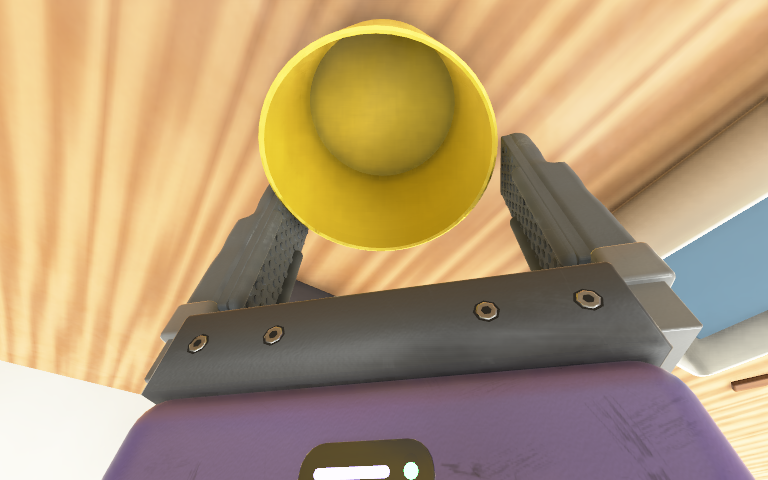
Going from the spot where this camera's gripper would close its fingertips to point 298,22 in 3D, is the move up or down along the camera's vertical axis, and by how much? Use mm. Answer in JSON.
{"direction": "up", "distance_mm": 78}

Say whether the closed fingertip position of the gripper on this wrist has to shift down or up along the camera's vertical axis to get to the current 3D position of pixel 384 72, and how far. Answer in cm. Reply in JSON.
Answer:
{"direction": "up", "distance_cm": 5.7}

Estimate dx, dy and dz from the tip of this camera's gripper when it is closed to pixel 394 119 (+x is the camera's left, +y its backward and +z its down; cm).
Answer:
(0.0, -2.3, -3.9)

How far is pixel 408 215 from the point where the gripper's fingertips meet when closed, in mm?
21

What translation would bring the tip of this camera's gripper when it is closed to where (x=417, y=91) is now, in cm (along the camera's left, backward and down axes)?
(-1.2, -1.3, -5.0)

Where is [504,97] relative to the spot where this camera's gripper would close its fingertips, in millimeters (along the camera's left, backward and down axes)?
(-60, -23, -51)

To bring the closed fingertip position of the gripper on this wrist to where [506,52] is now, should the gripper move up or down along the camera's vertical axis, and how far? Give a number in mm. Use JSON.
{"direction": "up", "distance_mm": 67}

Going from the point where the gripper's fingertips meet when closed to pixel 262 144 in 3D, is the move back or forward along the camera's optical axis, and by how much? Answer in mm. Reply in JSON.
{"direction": "back", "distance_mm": 31}

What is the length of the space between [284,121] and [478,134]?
3.22 inches

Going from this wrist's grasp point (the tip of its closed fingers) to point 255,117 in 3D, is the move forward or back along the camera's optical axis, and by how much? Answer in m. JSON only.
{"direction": "forward", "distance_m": 0.033}

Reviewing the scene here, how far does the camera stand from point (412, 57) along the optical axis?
0.155 meters

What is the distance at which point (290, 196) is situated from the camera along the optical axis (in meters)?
0.141

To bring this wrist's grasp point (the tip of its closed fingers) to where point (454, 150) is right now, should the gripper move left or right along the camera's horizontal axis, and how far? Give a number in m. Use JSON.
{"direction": "right", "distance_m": 0.031}

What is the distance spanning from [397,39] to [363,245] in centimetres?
9.7

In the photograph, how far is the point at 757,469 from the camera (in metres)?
0.547

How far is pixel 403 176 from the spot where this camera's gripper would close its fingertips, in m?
0.042

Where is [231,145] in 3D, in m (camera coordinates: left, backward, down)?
(0.092, -0.195, -0.057)

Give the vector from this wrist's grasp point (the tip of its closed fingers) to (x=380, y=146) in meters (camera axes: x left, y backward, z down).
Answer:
(0.007, -0.033, -0.027)

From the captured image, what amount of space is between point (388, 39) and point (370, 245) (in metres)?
0.096

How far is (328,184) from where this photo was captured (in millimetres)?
170
